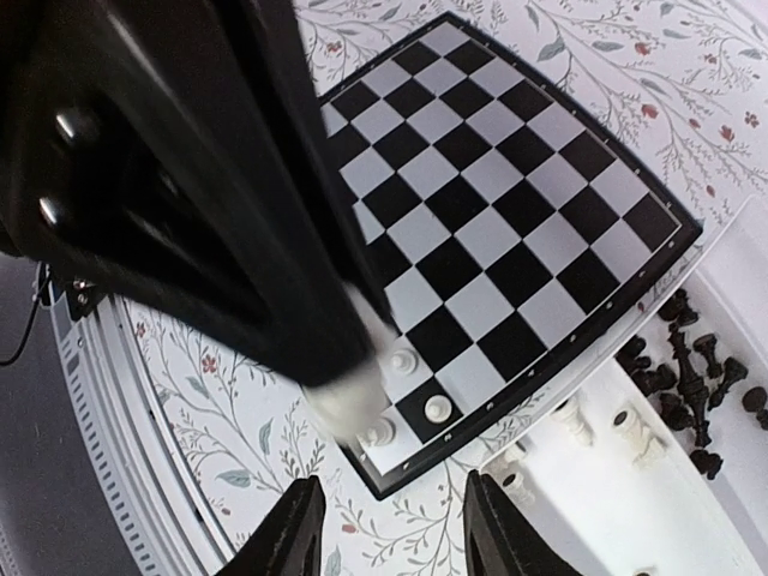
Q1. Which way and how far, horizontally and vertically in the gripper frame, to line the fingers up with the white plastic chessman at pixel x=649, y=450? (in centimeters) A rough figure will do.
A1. Go 16 cm right and 9 cm down.

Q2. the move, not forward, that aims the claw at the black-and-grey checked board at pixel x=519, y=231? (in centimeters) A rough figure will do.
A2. You'd go 8 cm right and 1 cm up.

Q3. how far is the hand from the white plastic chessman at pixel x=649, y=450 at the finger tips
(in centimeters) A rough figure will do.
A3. About 20 cm.

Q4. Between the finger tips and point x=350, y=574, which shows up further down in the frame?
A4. In the frame, point x=350, y=574 appears further down.

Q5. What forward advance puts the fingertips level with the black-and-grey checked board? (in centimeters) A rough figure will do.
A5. Estimated 18 cm.

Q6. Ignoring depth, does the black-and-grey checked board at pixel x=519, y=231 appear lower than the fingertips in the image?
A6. No.

